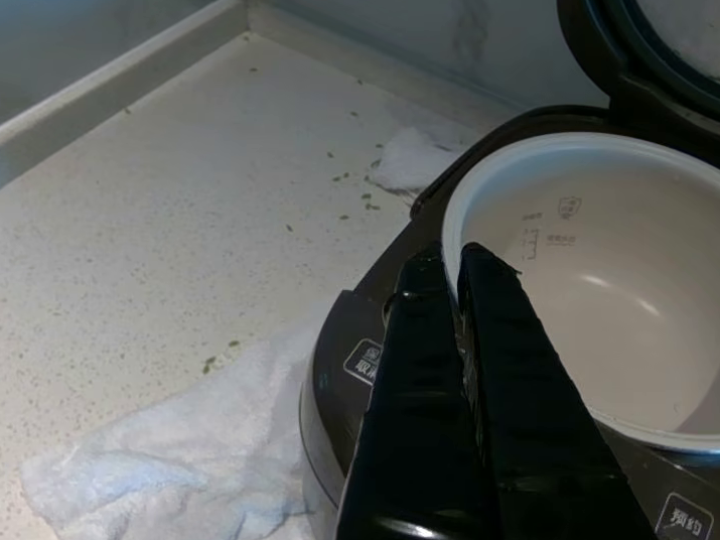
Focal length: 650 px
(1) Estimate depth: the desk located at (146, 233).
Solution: About 55.4 centimetres.
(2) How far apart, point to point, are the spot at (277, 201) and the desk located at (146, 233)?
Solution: About 11.2 centimetres.
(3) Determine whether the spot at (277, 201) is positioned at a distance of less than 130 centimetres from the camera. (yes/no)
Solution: Yes.
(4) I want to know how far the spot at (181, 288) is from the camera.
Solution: About 52.0 centimetres.
